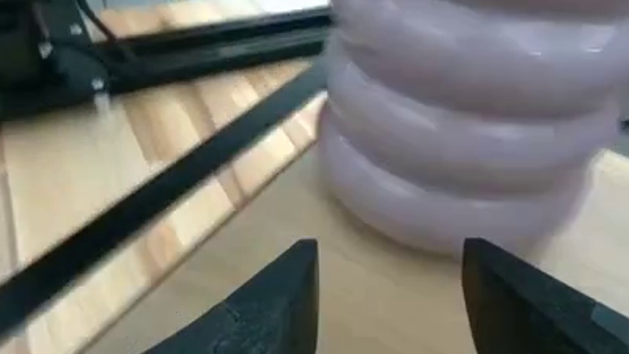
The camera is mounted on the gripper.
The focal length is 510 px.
The real-world distance between the surface at (445, 161) and the surface at (301, 250) is approximately 5 centimeters.
As the crow flies, the surface at (156, 181) to the surface at (217, 30) is 44 centimeters.
Depth-wise, of the surface at (301, 250) and the surface at (156, 181), the nearer is the surface at (301, 250).
Going straight from the surface at (169, 255) to the surface at (378, 62) covers 25 centimeters.
By my estimate, the surface at (445, 161) is 13 centimeters from the camera.
Given the surface at (217, 30) and the surface at (357, 16), the farther one from the lens is the surface at (217, 30).
In the comparison between the surface at (378, 62) and the surface at (169, 255), the closer to the camera is the surface at (378, 62).
